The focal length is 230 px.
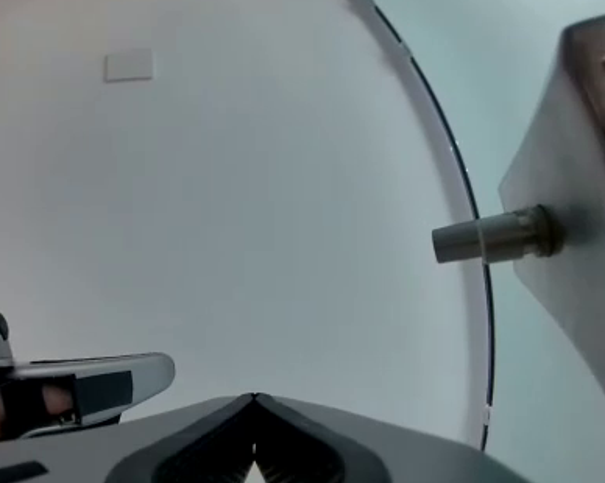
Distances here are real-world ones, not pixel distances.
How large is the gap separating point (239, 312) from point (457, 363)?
69.6cm

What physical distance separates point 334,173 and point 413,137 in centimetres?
41.6

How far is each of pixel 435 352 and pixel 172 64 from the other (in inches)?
35.03

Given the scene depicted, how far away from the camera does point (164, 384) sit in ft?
0.339

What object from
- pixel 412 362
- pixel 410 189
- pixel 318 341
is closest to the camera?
pixel 318 341

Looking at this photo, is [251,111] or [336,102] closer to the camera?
[251,111]

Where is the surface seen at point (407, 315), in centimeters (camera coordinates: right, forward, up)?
(24.7, 52.0, -16.3)

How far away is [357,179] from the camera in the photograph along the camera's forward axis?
1.729 ft

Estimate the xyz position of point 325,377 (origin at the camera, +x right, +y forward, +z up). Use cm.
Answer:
(4.7, 37.5, -23.6)

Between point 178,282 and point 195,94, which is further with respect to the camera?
point 195,94

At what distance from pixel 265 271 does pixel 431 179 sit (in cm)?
62.2

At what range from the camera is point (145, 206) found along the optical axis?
0.960 feet

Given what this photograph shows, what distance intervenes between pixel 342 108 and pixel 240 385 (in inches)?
25.00

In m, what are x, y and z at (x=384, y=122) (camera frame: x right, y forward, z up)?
(0.237, 0.652, 0.339)

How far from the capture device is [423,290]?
0.569 metres

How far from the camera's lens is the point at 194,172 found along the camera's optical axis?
1.123 ft

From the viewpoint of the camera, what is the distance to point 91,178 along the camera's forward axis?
0.258 meters

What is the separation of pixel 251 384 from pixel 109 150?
0.423 meters

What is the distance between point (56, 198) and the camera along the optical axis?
0.739 feet

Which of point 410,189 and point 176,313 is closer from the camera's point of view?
point 176,313

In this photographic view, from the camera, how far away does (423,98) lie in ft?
2.568

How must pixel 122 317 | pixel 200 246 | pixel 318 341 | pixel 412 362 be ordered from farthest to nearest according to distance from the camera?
1. pixel 412 362
2. pixel 318 341
3. pixel 200 246
4. pixel 122 317

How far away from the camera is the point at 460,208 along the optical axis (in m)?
0.734
